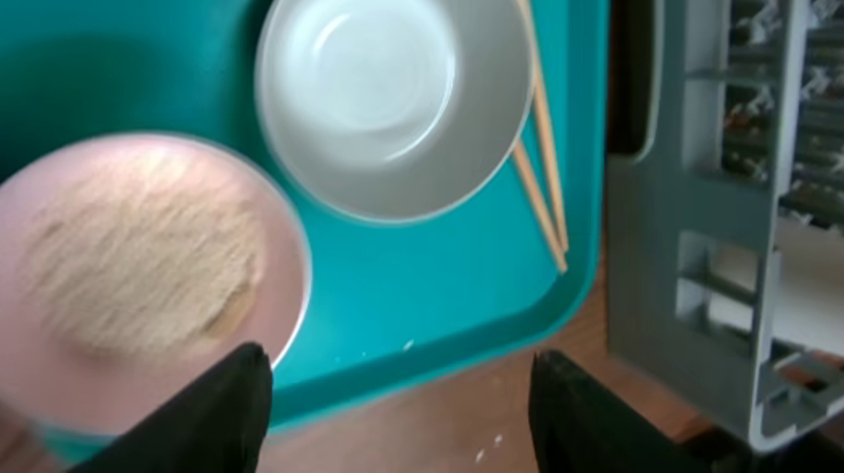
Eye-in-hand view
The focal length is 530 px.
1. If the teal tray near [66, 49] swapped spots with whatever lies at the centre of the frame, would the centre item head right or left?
left
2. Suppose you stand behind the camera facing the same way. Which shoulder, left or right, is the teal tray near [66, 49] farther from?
right
